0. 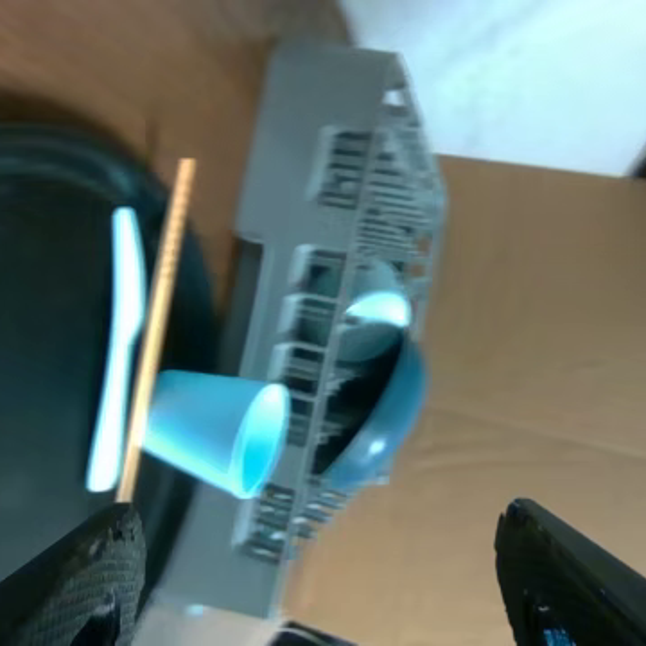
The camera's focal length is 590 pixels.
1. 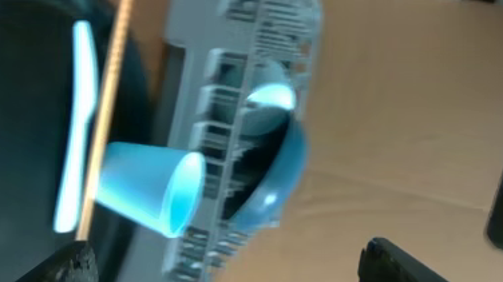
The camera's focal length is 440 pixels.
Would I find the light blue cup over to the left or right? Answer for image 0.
Left
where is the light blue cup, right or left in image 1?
Left
